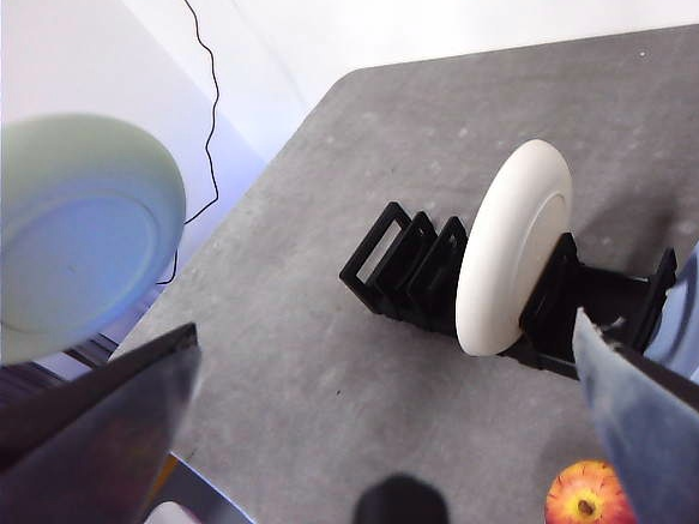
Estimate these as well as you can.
The apple seen at (584, 494) relative to the end effector axis, up/down, as seen from the wrist camera?
23.5 cm down.
If the gripper moves 30 cm in the direction it points, is it still short of the apple seen at (584, 494), or not?
No.
Is the apple seen at (584, 494) found on the right side of the jaws from the camera's view?
Yes.
